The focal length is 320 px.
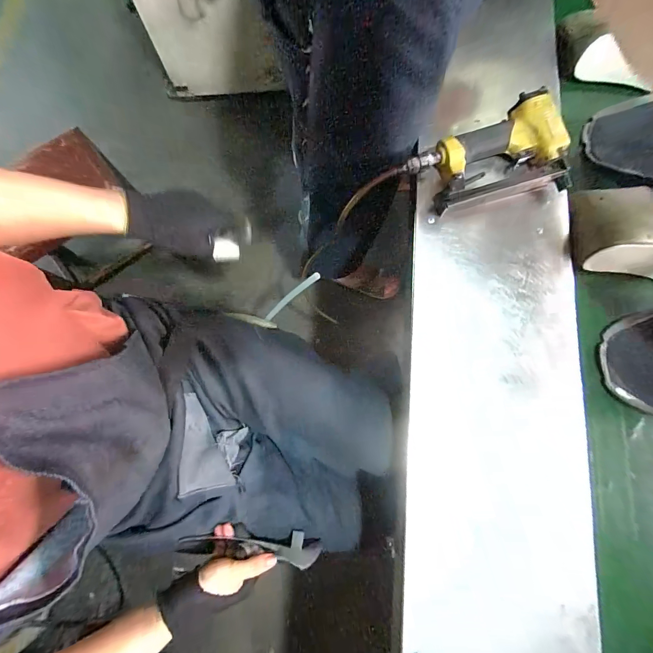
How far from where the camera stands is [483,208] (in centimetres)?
45.3

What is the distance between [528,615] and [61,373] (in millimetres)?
560

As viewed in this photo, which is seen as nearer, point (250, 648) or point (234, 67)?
point (250, 648)

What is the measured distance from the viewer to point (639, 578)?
0.369 m

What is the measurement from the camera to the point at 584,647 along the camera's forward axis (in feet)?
1.117

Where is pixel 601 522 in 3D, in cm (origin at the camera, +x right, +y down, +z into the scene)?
(34.6, 24.7, 39.9)

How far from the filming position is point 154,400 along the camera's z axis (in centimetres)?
36.7

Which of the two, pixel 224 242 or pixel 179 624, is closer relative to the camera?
pixel 224 242

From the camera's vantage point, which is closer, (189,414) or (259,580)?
(189,414)

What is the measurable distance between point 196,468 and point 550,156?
65.2 centimetres

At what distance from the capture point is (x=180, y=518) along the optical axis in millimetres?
431

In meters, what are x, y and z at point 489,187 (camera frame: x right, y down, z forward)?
(0.226, -0.193, 0.440)

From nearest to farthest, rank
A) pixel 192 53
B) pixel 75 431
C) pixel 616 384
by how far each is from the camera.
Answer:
pixel 75 431 < pixel 616 384 < pixel 192 53

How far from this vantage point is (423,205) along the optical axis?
46.1 cm

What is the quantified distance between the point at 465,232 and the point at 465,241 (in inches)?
0.49

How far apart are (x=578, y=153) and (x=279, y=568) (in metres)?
1.475

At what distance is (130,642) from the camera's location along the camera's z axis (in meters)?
0.342

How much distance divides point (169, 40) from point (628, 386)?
1.530 m

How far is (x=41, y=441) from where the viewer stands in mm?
240

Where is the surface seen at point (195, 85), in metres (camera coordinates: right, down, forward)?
(-0.495, -0.913, 1.200)

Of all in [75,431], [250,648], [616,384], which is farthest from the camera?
[250,648]

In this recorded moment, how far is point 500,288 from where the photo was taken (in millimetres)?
433

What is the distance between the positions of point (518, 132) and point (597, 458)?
458 mm
